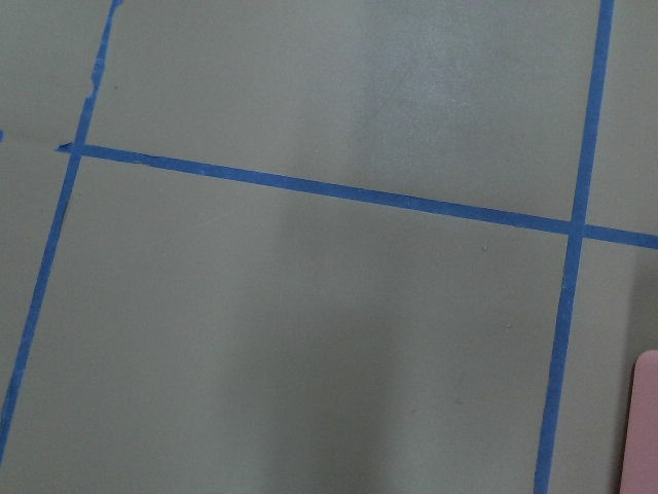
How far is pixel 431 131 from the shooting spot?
0.368 meters

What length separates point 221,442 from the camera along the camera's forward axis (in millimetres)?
354

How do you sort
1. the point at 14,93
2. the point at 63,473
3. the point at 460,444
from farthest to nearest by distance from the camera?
the point at 14,93, the point at 63,473, the point at 460,444

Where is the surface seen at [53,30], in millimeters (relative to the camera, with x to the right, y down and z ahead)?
(-242, -188, 415)

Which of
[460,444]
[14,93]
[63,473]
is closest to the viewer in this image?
[460,444]

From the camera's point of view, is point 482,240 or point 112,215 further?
point 112,215

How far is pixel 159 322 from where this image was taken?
1.216ft

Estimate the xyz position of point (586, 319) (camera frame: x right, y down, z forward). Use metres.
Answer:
(0.182, 0.053, 0.338)

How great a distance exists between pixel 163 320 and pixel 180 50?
0.224m

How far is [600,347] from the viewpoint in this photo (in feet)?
1.098

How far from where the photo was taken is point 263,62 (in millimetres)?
390

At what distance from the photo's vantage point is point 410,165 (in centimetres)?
36.6

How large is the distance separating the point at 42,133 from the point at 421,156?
12.49 inches

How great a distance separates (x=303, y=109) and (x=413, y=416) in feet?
0.816

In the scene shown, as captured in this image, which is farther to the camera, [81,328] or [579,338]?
[81,328]

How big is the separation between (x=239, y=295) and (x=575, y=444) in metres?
0.262

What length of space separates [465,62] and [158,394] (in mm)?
350

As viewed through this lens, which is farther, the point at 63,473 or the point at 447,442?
the point at 63,473

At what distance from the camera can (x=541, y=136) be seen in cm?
35.9

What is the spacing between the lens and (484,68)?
37.0 cm

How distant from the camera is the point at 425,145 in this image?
367 millimetres

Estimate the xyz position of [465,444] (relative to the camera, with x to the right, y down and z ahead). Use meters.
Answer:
(0.095, 0.140, 0.336)

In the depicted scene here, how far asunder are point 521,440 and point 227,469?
0.697 ft
